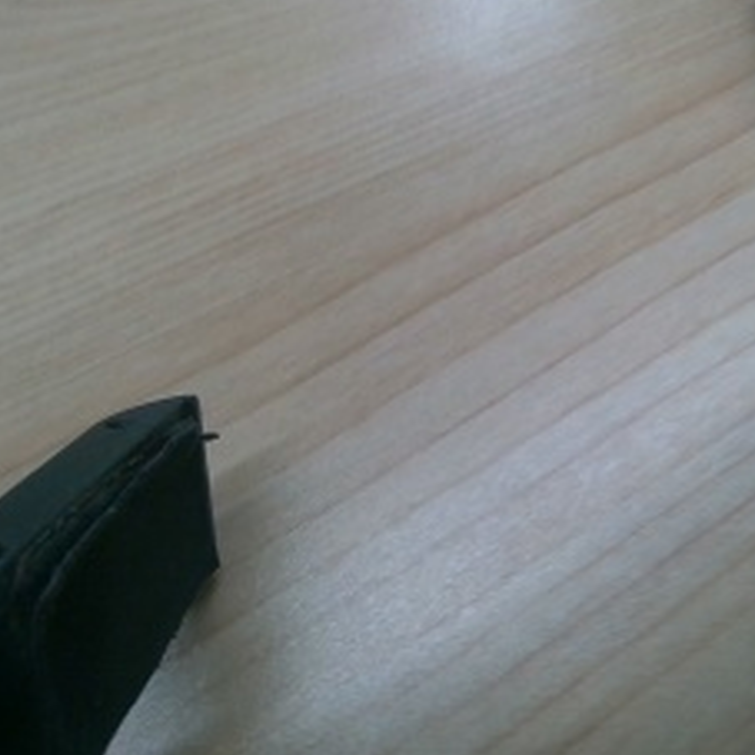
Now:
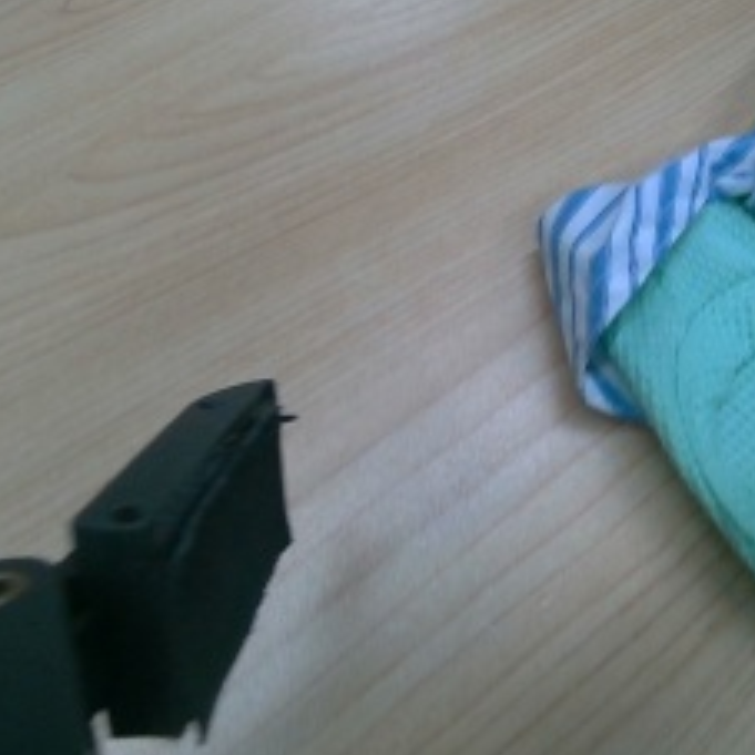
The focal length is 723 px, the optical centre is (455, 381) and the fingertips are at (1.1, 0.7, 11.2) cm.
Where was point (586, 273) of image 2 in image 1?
out of view
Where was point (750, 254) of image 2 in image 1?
out of view
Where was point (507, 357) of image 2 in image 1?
[721, 100]
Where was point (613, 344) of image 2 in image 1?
out of view
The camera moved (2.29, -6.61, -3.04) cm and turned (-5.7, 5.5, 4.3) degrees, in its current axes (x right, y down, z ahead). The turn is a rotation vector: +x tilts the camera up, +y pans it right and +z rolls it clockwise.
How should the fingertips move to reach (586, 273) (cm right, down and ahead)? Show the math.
In image 1: out of view, so can't triangulate
Estimated depth: about 15.0 cm
Right of the camera = (x - centre x) * depth / focal length = (586 - 455) * 15.0 / 723 = 2.7 cm
Down from the camera = (y - centre y) * depth / focal length = (273 - 381) * 15.0 / 723 = -2.2 cm
From the fingertips = (right, down, depth) - fingertips = (2.7, -2.2, 15.0) - (1.1, 0.7, 11.2) = (1.6, -2.9, 3.8) cm
Would closing now pinch that exact spot? no
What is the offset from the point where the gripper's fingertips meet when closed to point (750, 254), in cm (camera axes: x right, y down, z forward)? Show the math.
In image 1: out of view, so can't triangulate
Estimated depth: about 16.6 cm
Right of the camera = (x - centre x) * depth / focal length = (750 - 455) * 16.6 / 723 = 6.8 cm
Down from the camera = (y - centre y) * depth / focal length = (254 - 381) * 16.6 / 723 = -2.9 cm
From the fingertips = (right, down, depth) - fingertips = (6.8, -2.9, 16.6) - (1.1, 0.7, 11.2) = (5.7, -3.6, 5.4) cm
Would closing now pinch that exact spot? no
